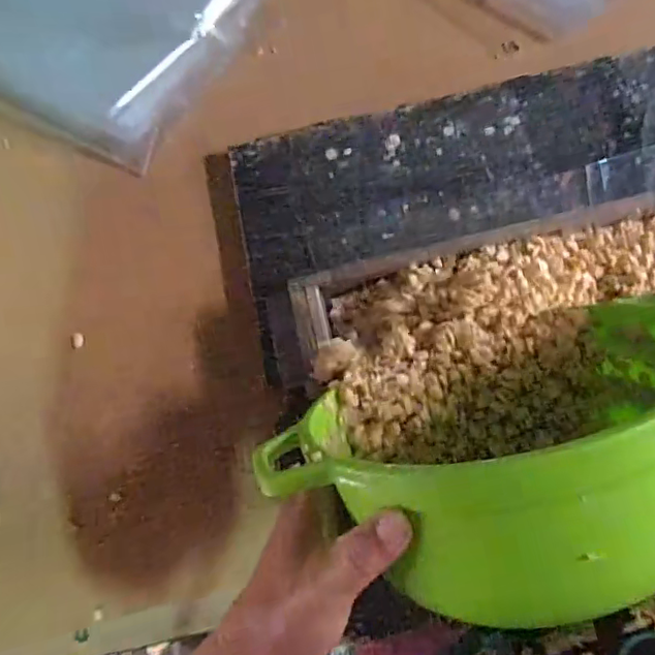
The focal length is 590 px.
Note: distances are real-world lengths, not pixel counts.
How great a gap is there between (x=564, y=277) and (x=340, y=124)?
0.223 meters

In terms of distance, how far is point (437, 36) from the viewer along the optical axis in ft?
1.724

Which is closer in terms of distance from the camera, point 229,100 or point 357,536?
point 357,536

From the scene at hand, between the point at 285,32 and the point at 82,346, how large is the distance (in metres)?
0.328

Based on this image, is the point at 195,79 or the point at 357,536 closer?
the point at 357,536

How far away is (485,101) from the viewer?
1.595 feet

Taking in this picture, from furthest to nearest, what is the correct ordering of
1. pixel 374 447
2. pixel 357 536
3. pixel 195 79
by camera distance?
pixel 195 79, pixel 374 447, pixel 357 536

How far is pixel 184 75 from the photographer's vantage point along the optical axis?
508 millimetres

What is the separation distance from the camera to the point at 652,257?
412 mm

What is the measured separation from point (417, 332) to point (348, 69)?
0.927ft

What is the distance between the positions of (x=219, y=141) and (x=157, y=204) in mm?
75

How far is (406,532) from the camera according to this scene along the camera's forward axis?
0.238 m

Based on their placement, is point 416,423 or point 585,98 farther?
point 585,98

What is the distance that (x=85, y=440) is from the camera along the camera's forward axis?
480 mm

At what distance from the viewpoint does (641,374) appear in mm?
334

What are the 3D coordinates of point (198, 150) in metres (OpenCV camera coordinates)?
(-0.109, -0.154, 0.513)

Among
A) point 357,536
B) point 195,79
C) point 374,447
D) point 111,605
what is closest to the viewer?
point 357,536

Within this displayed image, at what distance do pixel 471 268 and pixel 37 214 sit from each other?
0.360 meters

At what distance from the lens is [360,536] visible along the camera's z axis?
0.246m

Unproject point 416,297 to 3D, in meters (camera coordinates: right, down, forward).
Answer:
(0.064, -0.023, 0.414)

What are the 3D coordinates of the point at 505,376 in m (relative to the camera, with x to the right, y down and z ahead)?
(0.110, 0.029, 0.359)

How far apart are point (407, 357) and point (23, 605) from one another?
12.99 inches

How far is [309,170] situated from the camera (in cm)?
49.0
